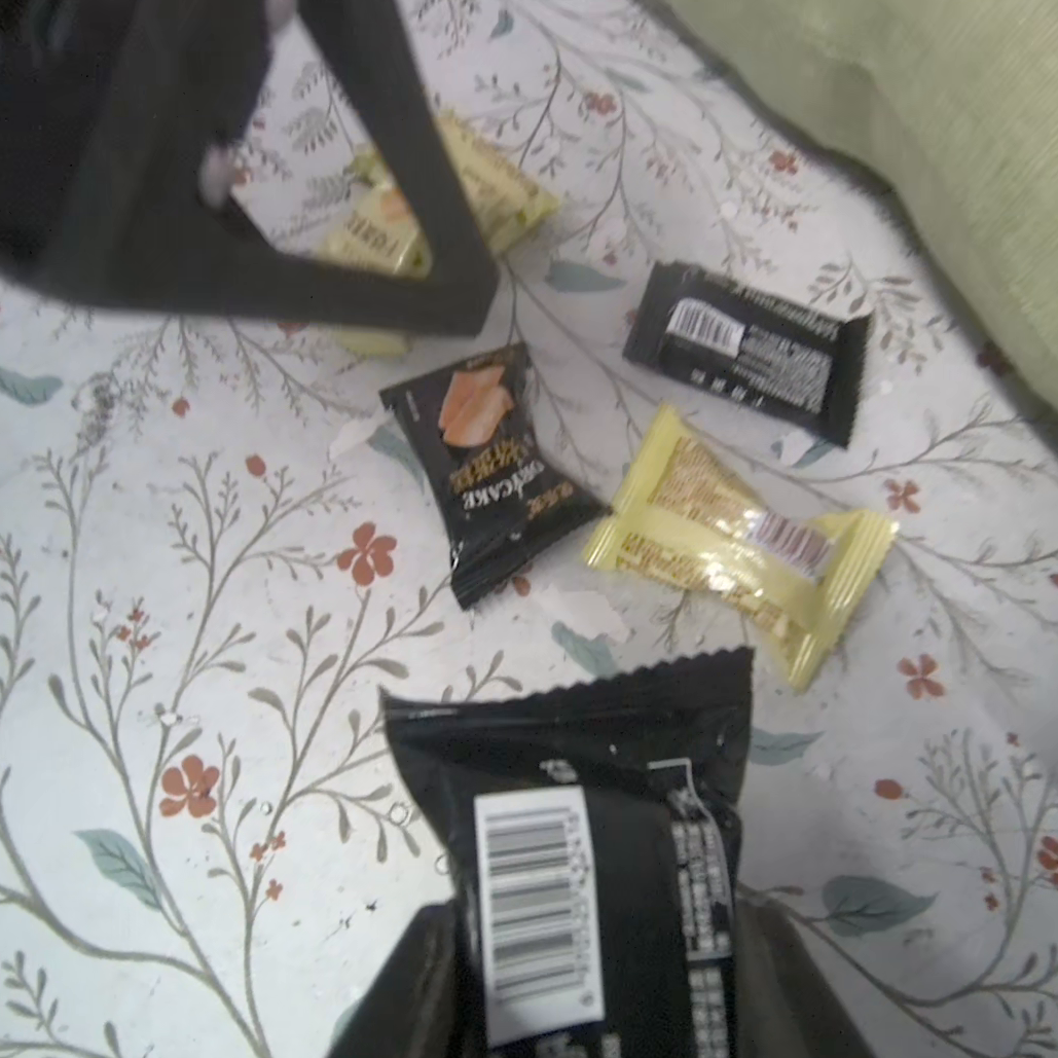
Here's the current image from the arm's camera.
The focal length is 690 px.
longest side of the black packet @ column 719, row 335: 8.7 centimetres.
